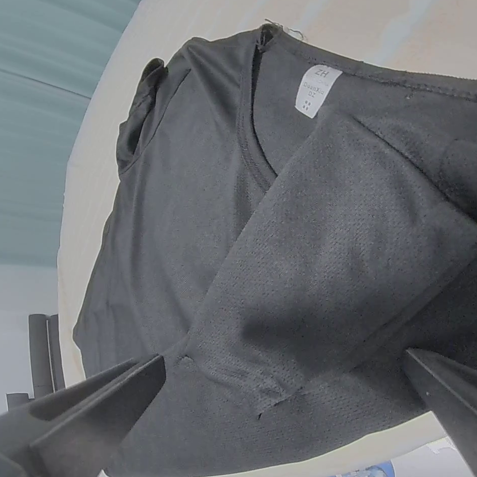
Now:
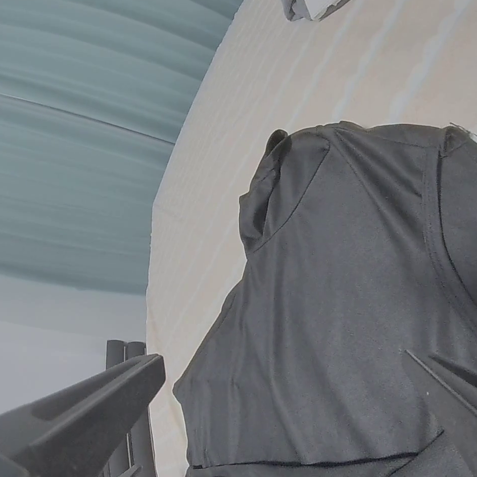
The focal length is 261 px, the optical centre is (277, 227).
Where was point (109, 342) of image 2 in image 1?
[31, 317]
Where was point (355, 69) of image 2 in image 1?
[225, 1]
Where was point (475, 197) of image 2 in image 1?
[280, 77]
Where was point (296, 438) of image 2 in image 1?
[147, 342]
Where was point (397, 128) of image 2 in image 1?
[235, 37]
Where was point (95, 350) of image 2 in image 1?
[18, 327]
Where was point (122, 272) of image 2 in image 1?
[41, 242]
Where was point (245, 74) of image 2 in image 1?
[153, 20]
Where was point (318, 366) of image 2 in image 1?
[160, 262]
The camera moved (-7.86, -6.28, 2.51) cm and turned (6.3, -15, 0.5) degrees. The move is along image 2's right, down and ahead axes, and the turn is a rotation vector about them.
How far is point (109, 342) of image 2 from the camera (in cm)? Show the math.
Same point in image 1: (31, 317)
Lens distortion: too large to triangulate
Depth ≈ 189.2 cm
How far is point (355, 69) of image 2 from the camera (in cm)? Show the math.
Same point in image 1: (225, 1)
Lens distortion: too large to triangulate
Depth ≈ 24.9 cm
